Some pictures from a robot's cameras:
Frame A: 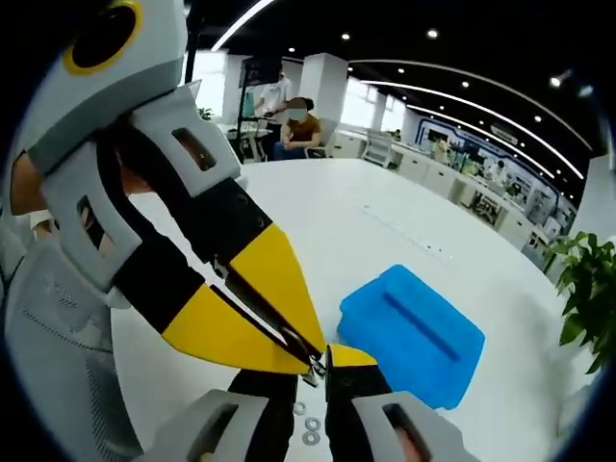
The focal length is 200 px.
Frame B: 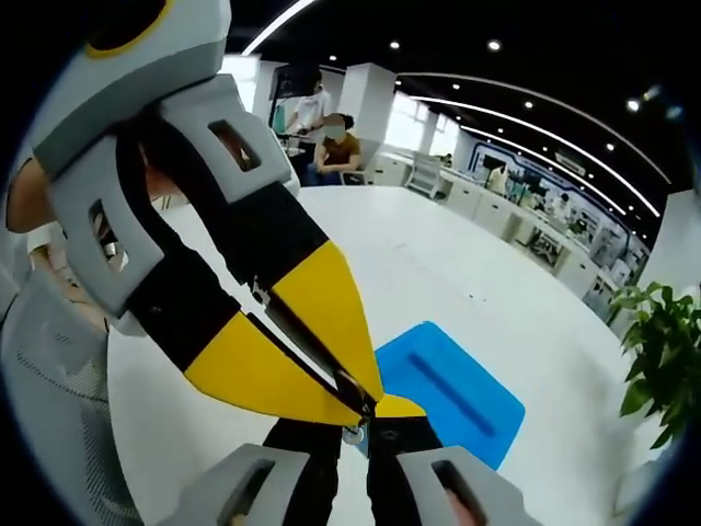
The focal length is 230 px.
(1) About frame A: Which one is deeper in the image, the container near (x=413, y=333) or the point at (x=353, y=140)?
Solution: the point at (x=353, y=140)
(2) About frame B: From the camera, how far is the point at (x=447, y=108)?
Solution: 4.060 metres
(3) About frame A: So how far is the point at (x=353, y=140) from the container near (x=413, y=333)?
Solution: 3.364 metres
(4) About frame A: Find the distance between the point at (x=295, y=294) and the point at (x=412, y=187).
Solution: 0.934 metres
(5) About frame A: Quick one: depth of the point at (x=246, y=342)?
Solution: 0.053 metres
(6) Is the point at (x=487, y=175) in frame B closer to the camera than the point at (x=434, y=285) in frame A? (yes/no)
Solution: no
